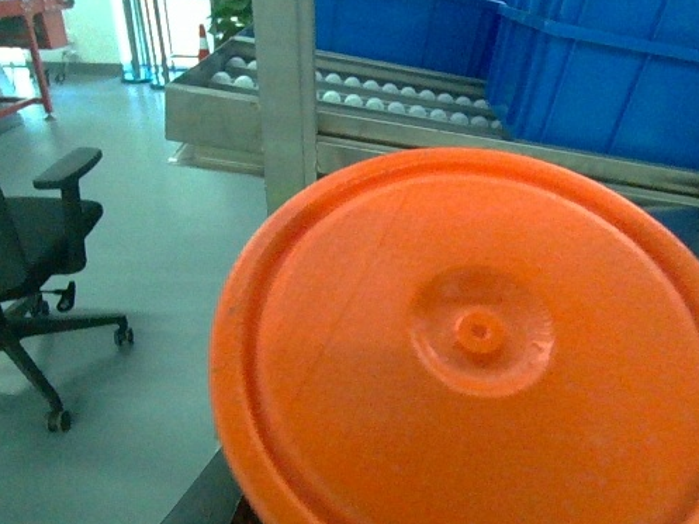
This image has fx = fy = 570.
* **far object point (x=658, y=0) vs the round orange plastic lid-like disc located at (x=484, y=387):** point (x=658, y=0)
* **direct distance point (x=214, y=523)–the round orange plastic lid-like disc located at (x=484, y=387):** 4cm
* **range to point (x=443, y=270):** 6cm
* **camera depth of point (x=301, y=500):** 6cm
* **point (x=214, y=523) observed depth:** 7cm
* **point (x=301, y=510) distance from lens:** 6cm
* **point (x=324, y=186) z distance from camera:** 7cm
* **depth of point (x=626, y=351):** 6cm
